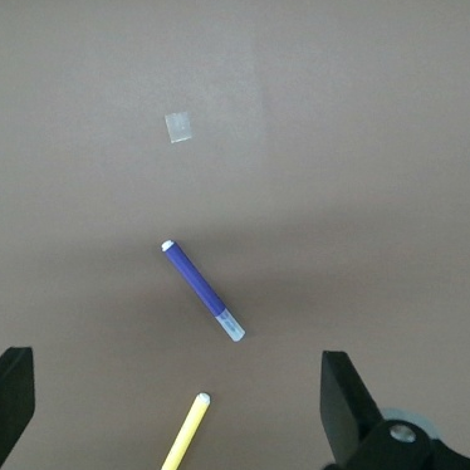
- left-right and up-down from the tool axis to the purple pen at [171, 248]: left by 3.2 cm, down by 4.5 cm
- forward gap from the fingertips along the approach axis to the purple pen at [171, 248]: 35.7 cm
